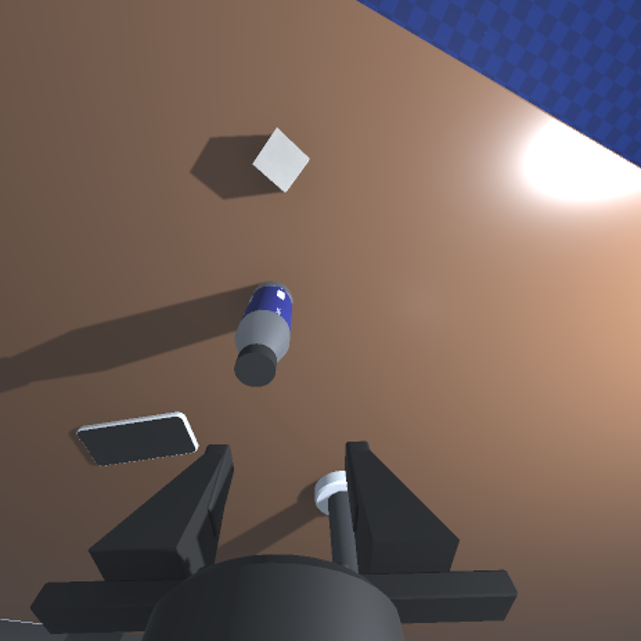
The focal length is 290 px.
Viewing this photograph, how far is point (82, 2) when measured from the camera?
0.227 metres

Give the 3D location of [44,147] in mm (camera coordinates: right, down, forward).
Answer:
(-256, -159, 264)

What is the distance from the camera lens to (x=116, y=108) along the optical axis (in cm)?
25.6

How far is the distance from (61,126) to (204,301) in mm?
198

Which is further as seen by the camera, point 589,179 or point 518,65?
point 518,65

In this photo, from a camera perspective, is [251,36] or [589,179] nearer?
[251,36]

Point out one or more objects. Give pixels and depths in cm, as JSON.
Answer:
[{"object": "cube", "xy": [281, 161], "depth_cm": 25.1}, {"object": "phone", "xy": [139, 439], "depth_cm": 40.5}, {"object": "bottle", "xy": [263, 334], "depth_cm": 22.7}]

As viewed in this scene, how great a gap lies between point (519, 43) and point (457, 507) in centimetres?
130.4

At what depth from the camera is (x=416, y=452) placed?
0.460 meters

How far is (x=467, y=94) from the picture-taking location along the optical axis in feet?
0.887

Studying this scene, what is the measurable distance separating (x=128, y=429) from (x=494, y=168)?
0.546m

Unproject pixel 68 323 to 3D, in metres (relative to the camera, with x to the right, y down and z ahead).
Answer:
(-0.299, 0.005, 0.336)

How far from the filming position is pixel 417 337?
0.373m

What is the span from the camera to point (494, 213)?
1.037 ft

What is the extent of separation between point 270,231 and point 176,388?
24.3cm

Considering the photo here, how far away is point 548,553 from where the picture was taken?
1.982 ft

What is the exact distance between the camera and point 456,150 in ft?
0.946
